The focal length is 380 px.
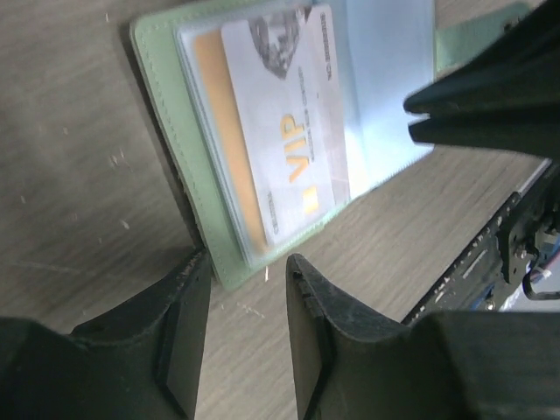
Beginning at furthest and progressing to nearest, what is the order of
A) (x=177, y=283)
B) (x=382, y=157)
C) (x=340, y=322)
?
(x=382, y=157) > (x=177, y=283) > (x=340, y=322)

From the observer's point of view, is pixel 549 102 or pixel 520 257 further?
pixel 520 257

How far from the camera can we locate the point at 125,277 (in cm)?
13.0

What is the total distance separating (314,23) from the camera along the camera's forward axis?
14.8cm

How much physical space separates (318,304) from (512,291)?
0.376 meters

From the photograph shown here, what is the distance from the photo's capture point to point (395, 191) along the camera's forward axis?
0.226 m

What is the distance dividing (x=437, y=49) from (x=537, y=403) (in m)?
0.223

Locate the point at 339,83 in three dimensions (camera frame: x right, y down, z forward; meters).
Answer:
(0.025, -0.054, 0.165)

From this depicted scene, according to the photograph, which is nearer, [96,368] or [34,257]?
[96,368]

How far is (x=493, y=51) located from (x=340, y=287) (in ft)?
0.429

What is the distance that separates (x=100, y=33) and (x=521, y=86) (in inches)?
5.03

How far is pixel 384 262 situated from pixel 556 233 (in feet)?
0.822

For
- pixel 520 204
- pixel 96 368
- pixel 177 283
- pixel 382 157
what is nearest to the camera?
pixel 96 368

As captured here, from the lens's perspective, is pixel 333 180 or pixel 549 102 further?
pixel 333 180

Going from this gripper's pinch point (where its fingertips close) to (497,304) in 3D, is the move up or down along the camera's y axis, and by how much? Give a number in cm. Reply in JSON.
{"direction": "down", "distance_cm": 7.1}

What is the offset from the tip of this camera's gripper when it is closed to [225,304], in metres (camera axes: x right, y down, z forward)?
(-0.010, 0.022, 0.014)

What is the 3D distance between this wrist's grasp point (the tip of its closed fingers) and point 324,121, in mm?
67

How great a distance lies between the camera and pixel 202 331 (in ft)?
0.420

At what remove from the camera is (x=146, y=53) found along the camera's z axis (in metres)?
0.111

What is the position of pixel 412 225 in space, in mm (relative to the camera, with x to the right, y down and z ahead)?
(84, 10, 248)

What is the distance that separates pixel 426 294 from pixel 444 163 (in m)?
0.098

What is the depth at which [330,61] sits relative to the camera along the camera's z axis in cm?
15.8

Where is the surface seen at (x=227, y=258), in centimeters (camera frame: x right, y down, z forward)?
(-2.2, 2.0, 15.2)

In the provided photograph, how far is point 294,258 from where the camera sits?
13.2 centimetres

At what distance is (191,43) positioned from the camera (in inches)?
4.68

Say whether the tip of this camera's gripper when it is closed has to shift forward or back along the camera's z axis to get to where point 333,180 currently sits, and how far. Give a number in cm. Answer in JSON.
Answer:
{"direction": "forward", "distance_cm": 2.7}

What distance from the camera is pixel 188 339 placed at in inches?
3.87
